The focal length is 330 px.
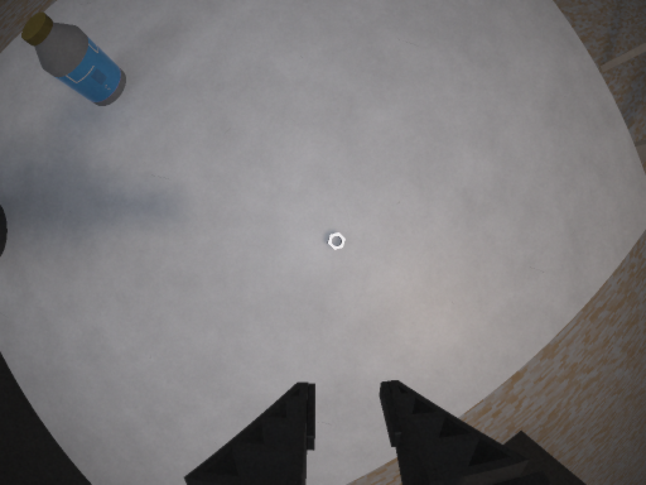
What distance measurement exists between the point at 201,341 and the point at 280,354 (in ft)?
0.291

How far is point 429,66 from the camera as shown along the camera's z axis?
35.0cm

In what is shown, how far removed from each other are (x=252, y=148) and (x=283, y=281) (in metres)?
0.143

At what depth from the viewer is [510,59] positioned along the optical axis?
360mm

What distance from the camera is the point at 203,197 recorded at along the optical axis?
0.332 m

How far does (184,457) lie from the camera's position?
13.19 inches

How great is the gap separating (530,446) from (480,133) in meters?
1.476

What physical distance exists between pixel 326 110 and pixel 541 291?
1.164ft

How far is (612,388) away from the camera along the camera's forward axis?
50.04 inches

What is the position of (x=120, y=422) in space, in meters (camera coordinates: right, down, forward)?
(-0.261, 0.232, 0.327)

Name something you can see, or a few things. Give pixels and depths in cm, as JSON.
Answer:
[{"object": "bottle", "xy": [75, 59], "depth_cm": 21.9}, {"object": "nut", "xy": [332, 236], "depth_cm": 33.6}]

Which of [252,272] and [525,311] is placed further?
[525,311]

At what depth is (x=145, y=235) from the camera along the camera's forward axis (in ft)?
1.075

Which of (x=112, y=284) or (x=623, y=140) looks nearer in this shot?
(x=112, y=284)

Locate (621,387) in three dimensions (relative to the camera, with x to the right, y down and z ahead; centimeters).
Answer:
(180.2, 87.3, 128.0)

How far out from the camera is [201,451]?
33.7 cm

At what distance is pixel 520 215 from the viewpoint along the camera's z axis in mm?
363
